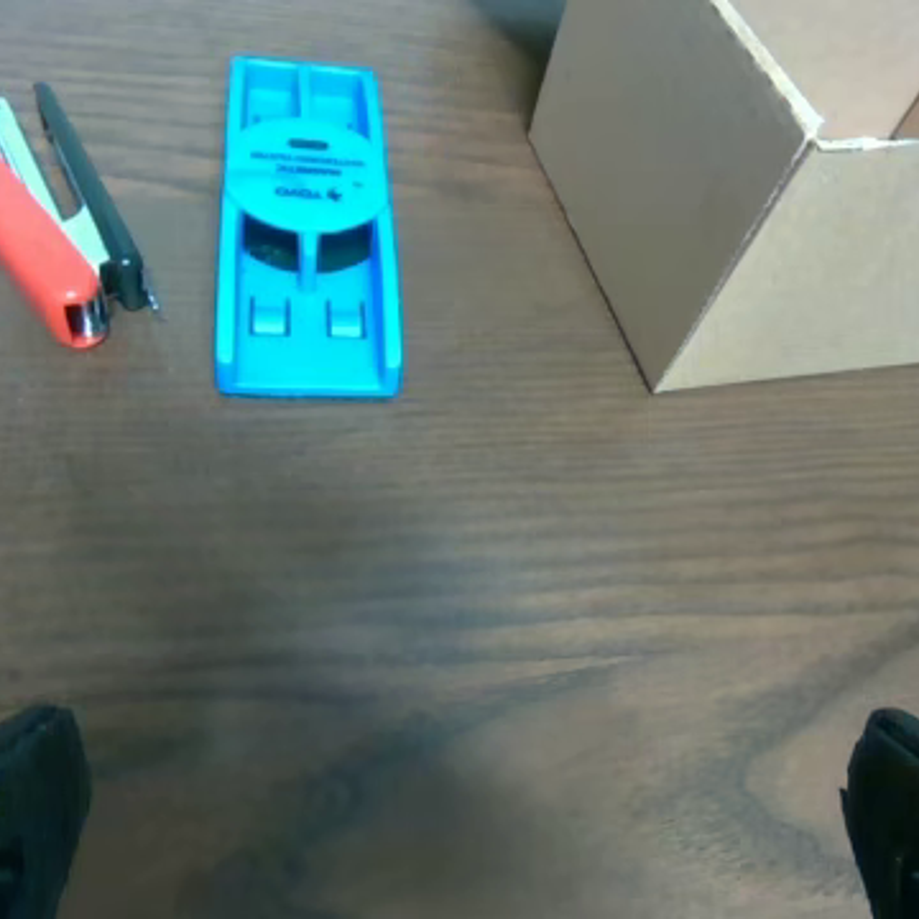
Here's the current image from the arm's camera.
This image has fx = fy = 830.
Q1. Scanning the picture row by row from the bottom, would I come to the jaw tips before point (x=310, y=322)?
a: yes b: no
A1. a: yes

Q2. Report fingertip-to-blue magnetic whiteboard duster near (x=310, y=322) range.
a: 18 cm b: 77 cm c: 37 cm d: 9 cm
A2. a: 18 cm

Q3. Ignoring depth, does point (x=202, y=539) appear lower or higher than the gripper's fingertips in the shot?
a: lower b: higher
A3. b: higher

